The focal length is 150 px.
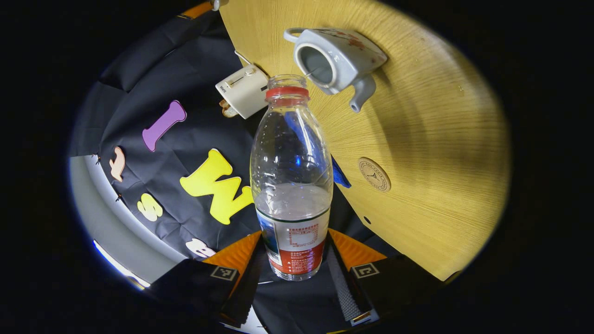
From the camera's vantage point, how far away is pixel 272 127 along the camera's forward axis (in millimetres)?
88

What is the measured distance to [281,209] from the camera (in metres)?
0.088

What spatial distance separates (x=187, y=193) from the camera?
611 mm

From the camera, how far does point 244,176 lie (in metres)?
0.612

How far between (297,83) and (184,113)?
73.0 centimetres

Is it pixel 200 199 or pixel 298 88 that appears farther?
pixel 200 199

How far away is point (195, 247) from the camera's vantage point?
2.326ft

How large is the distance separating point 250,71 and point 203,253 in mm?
1179

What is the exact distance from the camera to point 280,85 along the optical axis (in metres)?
0.085

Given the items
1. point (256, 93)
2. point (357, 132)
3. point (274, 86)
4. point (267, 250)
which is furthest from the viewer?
point (256, 93)

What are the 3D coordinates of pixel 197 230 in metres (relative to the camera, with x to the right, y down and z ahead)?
(-0.575, 0.399, 0.665)

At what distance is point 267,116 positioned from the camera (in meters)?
0.092

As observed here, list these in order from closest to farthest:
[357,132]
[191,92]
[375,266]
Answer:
[375,266] → [357,132] → [191,92]

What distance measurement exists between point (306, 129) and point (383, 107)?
0.145m

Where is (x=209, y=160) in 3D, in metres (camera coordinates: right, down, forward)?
(-0.382, -0.052, 0.581)

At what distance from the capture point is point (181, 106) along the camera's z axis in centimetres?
50.1

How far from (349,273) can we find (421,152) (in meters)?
0.184

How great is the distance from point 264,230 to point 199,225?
2.680 feet

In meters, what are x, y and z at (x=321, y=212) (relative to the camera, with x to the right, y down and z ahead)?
(0.017, 0.032, 0.095)

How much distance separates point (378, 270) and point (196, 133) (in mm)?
748

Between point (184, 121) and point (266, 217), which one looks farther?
point (184, 121)

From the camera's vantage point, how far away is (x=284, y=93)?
8.6cm

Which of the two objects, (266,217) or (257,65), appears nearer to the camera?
(266,217)
